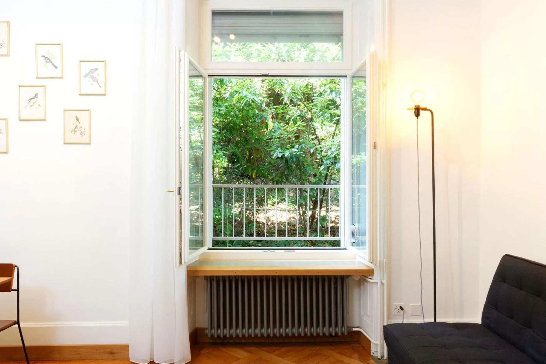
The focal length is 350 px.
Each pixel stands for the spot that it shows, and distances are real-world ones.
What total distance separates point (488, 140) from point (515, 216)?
591mm

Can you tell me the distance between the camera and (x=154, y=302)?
7.79 ft

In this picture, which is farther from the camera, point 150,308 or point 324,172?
point 324,172

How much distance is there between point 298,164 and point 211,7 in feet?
7.02

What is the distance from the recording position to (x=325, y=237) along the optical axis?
360cm

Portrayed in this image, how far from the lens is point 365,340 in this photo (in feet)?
8.58

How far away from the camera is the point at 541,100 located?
6.23 ft

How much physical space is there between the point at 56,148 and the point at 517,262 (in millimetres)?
3114

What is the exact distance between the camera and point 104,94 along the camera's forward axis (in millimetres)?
2606

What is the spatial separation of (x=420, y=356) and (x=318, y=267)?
1049 mm

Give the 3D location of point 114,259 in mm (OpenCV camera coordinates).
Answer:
(-1174, 578, 2607)

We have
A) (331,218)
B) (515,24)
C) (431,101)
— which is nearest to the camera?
(515,24)

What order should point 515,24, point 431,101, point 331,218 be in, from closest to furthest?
point 515,24 → point 431,101 → point 331,218

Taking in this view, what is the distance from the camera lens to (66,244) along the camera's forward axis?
103 inches

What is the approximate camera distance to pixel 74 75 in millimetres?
2612

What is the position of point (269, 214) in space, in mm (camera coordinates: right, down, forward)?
(-40, 405, 4294)

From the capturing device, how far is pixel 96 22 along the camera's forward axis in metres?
2.61

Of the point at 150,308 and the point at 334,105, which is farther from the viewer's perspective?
the point at 334,105

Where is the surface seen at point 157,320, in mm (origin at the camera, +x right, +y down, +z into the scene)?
(-783, 942, 2366)

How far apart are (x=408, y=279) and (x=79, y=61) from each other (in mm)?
2917

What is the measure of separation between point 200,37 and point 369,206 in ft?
6.28

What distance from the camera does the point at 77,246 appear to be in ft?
8.55

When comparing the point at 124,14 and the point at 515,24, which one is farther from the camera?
the point at 124,14
